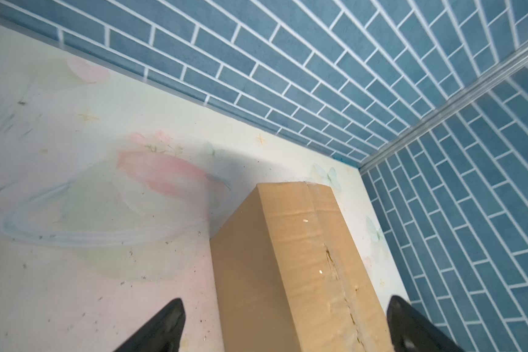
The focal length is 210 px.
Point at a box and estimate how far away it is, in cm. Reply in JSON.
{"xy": [299, 301], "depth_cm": 18.7}
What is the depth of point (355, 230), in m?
0.616
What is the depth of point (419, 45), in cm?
48.3
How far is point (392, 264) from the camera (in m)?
0.655
